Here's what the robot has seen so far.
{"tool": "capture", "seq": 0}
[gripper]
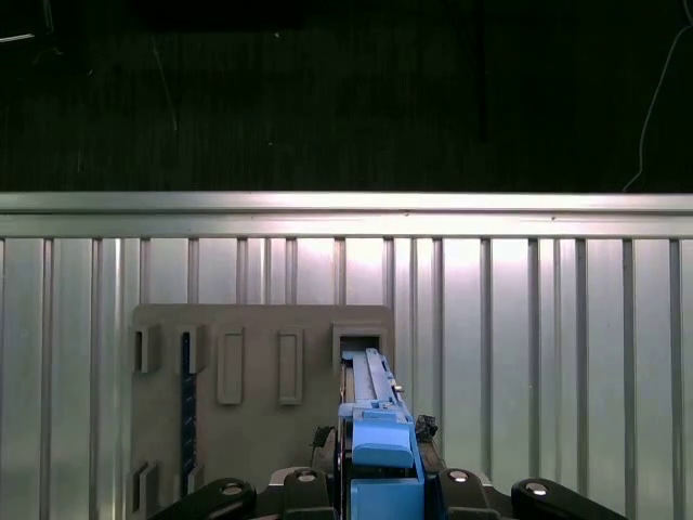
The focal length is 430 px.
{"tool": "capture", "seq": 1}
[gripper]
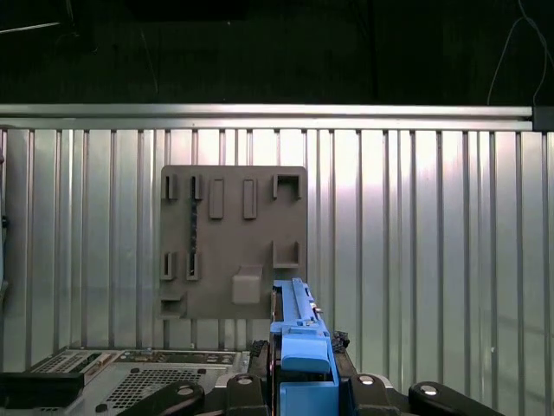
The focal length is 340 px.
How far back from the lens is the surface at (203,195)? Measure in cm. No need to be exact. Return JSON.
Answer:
{"result_cm": 48}
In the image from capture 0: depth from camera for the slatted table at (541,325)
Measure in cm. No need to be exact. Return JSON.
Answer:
{"result_cm": 35}
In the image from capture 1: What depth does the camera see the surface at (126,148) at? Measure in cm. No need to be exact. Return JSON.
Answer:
{"result_cm": 49}
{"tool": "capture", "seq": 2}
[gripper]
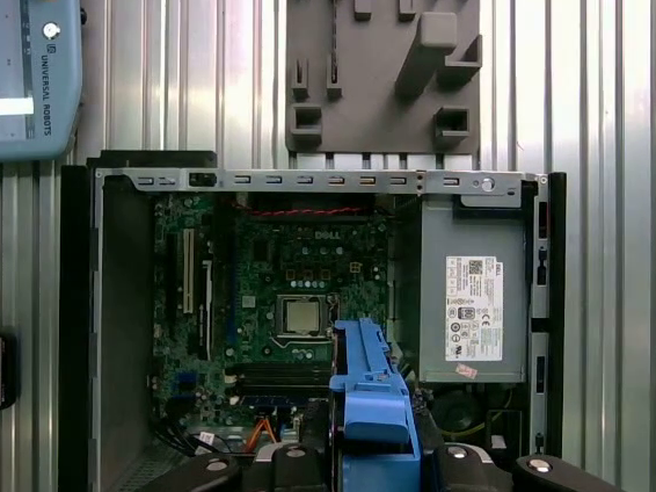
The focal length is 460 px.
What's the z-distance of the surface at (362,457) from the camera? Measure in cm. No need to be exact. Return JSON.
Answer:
{"result_cm": 12}
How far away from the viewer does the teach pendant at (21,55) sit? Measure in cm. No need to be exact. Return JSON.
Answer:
{"result_cm": 46}
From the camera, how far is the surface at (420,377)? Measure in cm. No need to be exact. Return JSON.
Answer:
{"result_cm": 34}
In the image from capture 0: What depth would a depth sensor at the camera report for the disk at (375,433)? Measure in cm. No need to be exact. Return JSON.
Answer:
{"result_cm": 13}
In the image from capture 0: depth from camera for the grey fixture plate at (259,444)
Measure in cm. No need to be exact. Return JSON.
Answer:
{"result_cm": 33}
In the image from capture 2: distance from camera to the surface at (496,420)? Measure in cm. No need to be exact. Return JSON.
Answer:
{"result_cm": 35}
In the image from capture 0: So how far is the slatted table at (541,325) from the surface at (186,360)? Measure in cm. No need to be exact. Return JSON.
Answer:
{"result_cm": 28}
